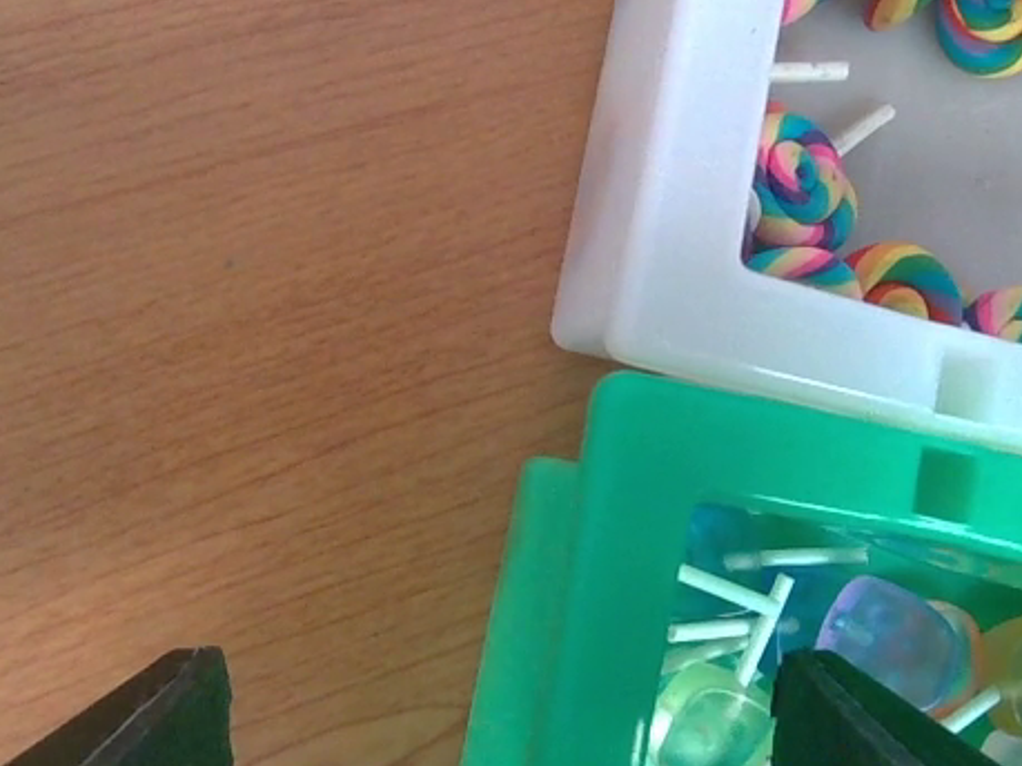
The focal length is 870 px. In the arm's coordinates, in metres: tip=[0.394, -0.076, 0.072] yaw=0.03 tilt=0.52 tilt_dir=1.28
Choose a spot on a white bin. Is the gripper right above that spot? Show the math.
White bin: pixel (686, 188)
Going straight down, the gripper lands at: (505, 705)
Gap right in the image ≈ 0.013 m
Gap up in the image ≈ 0.052 m
Image right, in the arm's axes = (cos(yaw), sin(yaw)) = (cos(0.03), sin(0.03)) = (1.000, 0.030)
Image up, in the arm's axes = (-sin(yaw), cos(yaw)) = (-0.030, 1.000)
Move = gap right × image right + gap up × image up = 0.013 × (1.000, 0.030) + 0.052 × (-0.030, 1.000) = (0.011, 0.052) m
Target = tip + move = (0.394, -0.076) + (0.011, 0.052) = (0.405, -0.024) m
Distance to move = √(0.011² + 0.052²) = 0.053 m
Lined up (within 0.02 m)? 0.053 ≥ 0.02, so no
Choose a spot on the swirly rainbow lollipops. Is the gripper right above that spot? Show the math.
Swirly rainbow lollipops: pixel (998, 10)
Going straight down, the gripper lands at: (505, 705)
Gap right in the image ≈ 0.104 m
Gap up in the image ≈ 0.111 m
Image right, in the arm's axes = (cos(yaw), sin(yaw)) = (cos(0.03), sin(0.03)) = (1.000, 0.030)
Image up, in the arm's axes = (-sin(yaw), cos(yaw)) = (-0.030, 1.000)
Move = gap right × image right + gap up × image up = 0.104 × (1.000, 0.030) + 0.111 × (-0.030, 1.000) = (0.101, 0.114) m
Target = tip + move = (0.394, -0.076) + (0.101, 0.114) = (0.495, 0.038) m
Distance to move = √(0.101² + 0.114²) = 0.152 m
Lined up (within 0.02 m)? 0.152 ≥ 0.02, so no
